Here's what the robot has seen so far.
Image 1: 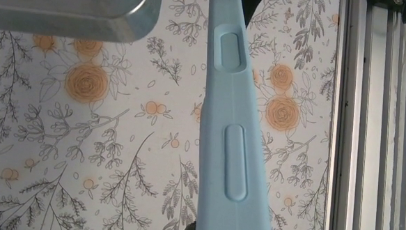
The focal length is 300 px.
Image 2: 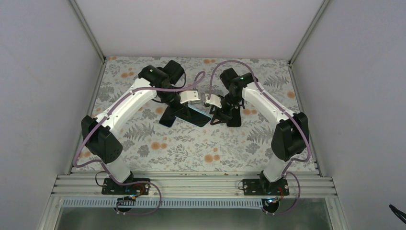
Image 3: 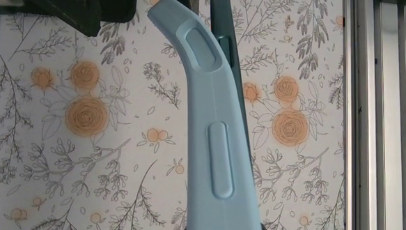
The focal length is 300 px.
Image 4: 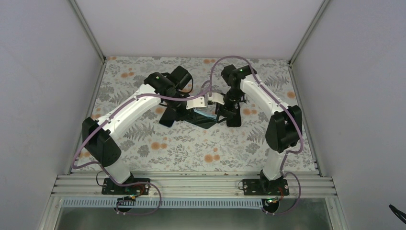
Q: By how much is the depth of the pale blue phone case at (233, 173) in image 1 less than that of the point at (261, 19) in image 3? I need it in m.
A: 0.268 m
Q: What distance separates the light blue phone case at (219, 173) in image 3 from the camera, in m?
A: 0.053 m
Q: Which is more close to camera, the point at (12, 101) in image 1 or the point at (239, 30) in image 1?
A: the point at (239, 30) in image 1
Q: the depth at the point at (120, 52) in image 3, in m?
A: 0.308 m
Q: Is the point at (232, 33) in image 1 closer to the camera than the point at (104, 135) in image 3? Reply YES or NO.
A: YES
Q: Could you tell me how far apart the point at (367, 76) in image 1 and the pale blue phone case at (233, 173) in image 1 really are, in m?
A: 0.355 m
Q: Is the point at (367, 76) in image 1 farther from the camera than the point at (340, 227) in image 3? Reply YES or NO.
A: YES
